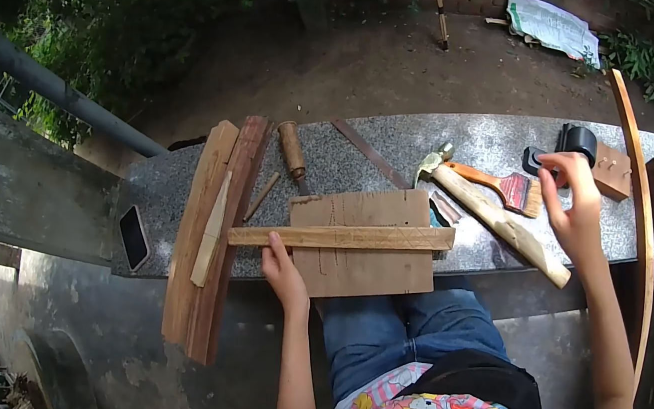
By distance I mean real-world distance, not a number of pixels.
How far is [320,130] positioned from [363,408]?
0.499 m

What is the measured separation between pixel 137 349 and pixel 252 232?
1.350 m

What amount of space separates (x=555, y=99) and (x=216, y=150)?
6.674 ft

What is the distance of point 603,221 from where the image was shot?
15.49 inches

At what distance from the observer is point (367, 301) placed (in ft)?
1.832

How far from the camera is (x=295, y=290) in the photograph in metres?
0.441

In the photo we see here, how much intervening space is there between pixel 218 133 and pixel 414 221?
0.425 meters

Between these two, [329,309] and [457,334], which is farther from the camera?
[329,309]

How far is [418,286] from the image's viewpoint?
1.457 ft

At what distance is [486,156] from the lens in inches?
19.36

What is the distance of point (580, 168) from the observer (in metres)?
0.240

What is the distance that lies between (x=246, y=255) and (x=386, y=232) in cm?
26.4

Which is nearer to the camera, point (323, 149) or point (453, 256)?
point (453, 256)

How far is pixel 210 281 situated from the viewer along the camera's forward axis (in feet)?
1.672

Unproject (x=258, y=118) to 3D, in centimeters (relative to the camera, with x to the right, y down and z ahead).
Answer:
(-14.2, -17.5, 59.8)

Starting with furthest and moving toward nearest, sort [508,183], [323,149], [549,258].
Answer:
[323,149], [508,183], [549,258]

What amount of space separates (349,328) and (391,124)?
15.55 inches

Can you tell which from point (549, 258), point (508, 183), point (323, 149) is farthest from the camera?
point (323, 149)

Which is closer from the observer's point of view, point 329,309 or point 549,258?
point 549,258

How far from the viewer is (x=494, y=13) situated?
172.1 cm

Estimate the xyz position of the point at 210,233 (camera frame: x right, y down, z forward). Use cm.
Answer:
(-21.4, 4.7, 53.0)

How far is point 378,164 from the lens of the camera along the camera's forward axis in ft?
1.762

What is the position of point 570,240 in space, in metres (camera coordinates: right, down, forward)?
(0.255, 0.031, 0.247)
